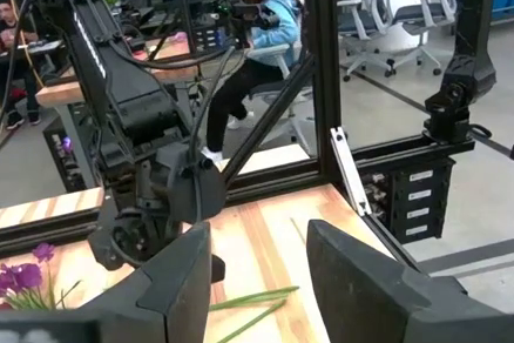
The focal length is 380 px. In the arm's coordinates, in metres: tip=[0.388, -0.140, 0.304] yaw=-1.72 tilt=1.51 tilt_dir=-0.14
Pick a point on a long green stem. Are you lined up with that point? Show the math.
Long green stem: pixel (276, 307)
Where the gripper would land if it went straight down: below the picture
Gap right in the picture ≈ 0.009 m
Gap up in the picture ≈ 0.274 m
Picture right, in the arm's axes = (cos(yaw), sin(yaw)) = (cos(-1.72), sin(-1.72)) = (-0.149, -0.989)
Picture up, in the arm's axes = (-sin(yaw), cos(yaw)) = (0.989, -0.149)
Move = gap right · picture right + gap up · picture up = 0.009 · (-0.149, -0.989) + 0.274 · (0.989, -0.149) = (0.270, -0.050) m
Target = tip + move = (0.388, -0.140) + (0.270, -0.050) = (0.658, -0.190) m
Length of the move = √(0.270² + (-0.050)²) = 0.275 m
Lined up (within 0.02 m)? 0.275 ≥ 0.02, so no
